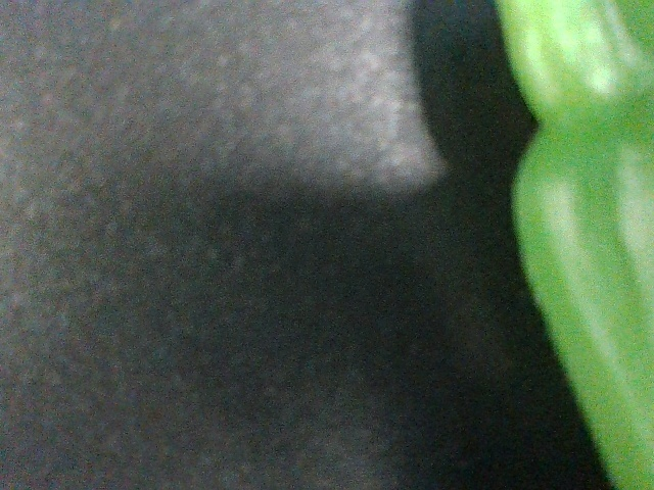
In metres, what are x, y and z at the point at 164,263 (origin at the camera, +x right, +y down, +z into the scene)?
(-0.013, 0.001, 0.051)

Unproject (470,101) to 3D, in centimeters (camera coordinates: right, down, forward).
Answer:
(1.1, -1.2, 5.0)

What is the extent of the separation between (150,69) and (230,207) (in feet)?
0.042

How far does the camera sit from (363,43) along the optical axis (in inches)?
1.98

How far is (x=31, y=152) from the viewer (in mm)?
51

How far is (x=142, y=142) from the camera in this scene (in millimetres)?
51

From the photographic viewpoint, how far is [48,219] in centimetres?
5.1

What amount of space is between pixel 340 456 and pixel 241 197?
0.074ft

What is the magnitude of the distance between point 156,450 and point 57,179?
0.024 meters

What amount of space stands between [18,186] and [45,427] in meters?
0.020

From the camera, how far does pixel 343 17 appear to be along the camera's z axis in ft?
0.165

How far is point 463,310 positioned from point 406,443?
12 millimetres

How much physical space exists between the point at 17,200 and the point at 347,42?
0.097 ft

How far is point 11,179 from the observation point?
5.1 cm

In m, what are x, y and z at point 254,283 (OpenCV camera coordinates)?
(-0.006, 0.003, 0.051)

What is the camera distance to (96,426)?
51 millimetres

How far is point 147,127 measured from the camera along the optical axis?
0.051 meters

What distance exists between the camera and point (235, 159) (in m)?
0.051
